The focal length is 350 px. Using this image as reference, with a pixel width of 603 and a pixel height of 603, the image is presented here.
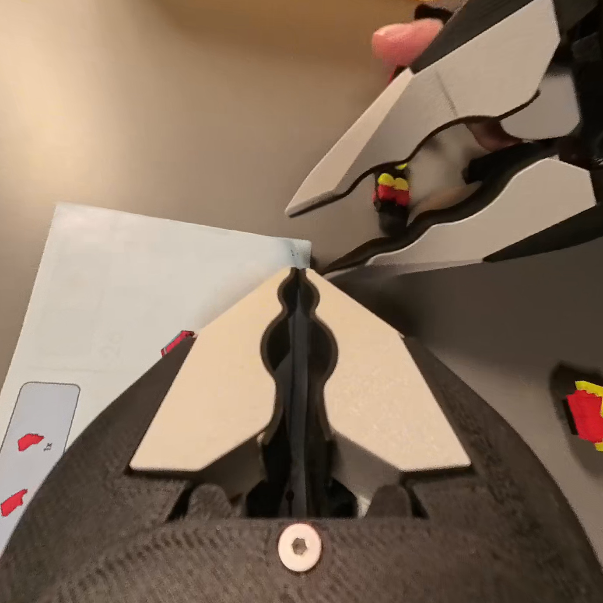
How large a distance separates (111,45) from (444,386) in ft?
0.69

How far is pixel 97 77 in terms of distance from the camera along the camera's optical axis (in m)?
0.16

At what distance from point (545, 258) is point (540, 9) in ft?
0.48

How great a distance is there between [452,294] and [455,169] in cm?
8.3

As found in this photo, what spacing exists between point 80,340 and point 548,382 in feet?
0.71

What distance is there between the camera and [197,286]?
14.2 cm

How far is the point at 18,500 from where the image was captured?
107mm

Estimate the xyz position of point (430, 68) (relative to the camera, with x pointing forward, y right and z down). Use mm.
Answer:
(112, 41, -73)

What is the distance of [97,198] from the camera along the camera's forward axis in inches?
5.73

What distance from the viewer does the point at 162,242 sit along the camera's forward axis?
14.6cm

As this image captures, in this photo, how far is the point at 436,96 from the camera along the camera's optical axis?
0.12 m

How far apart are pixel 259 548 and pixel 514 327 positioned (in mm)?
184

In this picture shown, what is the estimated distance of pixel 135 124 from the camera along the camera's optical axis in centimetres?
16.2

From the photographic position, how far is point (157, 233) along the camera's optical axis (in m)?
0.15

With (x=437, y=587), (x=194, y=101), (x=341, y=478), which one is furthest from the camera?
(x=194, y=101)

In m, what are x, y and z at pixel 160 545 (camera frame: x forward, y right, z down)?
(0.050, -0.020, 0.035)

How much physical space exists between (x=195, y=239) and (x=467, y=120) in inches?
4.37

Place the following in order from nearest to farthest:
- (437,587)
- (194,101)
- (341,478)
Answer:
(437,587) → (341,478) → (194,101)

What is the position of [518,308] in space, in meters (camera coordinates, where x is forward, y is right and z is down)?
(0.192, 0.119, 0.003)

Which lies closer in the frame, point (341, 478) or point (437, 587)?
point (437, 587)

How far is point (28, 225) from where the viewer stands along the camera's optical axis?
135 mm

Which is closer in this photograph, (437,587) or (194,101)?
(437,587)
